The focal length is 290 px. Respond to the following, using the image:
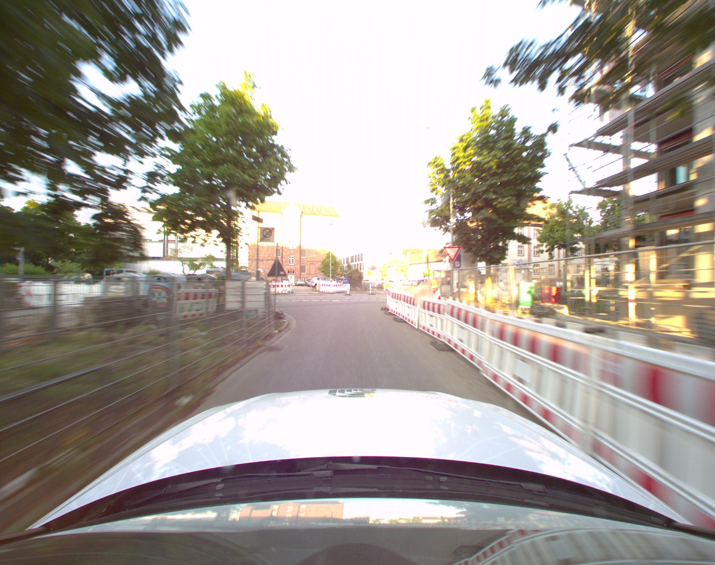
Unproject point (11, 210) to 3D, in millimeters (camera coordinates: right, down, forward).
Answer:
(-2361, -484, 1924)

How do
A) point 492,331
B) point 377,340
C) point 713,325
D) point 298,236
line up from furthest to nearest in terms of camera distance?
1. point 298,236
2. point 377,340
3. point 713,325
4. point 492,331

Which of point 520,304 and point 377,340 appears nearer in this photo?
point 377,340

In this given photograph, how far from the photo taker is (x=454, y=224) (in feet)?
47.8

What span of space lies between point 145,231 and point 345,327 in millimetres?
6497

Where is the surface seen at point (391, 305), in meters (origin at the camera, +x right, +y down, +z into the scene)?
(1.49, 1.02, 13.20)

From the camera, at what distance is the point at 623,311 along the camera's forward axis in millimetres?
11901

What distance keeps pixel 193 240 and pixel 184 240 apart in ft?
1.44

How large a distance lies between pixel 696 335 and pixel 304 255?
6973 cm

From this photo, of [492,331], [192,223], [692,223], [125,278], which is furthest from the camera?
[125,278]

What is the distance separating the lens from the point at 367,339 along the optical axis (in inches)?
314

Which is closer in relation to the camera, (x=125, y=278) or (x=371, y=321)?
(x=371, y=321)

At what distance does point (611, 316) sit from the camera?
47.1 feet

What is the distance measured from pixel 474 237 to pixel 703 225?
6.68 meters

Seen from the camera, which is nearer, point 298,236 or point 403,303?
point 403,303

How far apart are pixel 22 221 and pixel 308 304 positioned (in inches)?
645

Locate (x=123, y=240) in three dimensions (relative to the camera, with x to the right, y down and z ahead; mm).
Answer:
(-3873, -677, 4743)

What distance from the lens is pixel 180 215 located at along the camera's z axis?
8061mm

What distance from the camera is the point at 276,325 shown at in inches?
389

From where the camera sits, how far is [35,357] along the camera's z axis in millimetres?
5308

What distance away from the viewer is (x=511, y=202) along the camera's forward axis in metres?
11.4

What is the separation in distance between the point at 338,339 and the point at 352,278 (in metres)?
31.3

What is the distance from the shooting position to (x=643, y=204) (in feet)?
36.7
